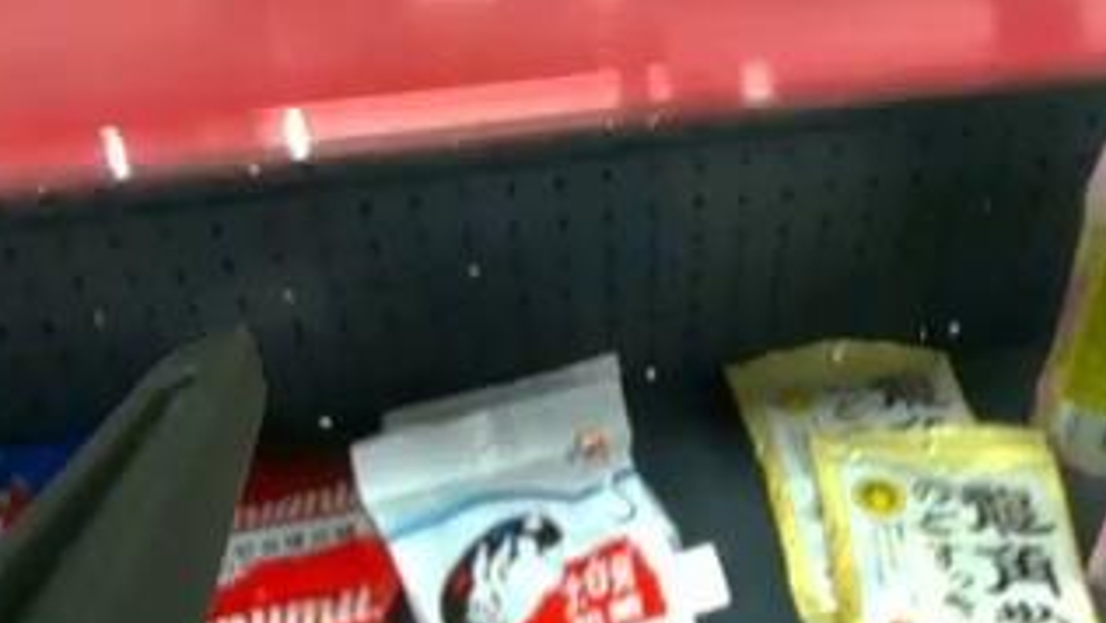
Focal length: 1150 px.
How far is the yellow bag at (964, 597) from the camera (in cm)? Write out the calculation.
Physical size ≈ 12.3 cm
Endpoints: (846, 611), (1082, 584)
Size in pixels = √((1082 − 846)² + (611 − 584)²) = 238 px
Depth = focal length × physical size ÷ size in pixels = 1150 × 12.3 ÷ 238 = 59.4 cm
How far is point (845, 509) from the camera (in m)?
0.598
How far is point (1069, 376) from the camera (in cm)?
61.2
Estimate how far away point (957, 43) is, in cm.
21.1
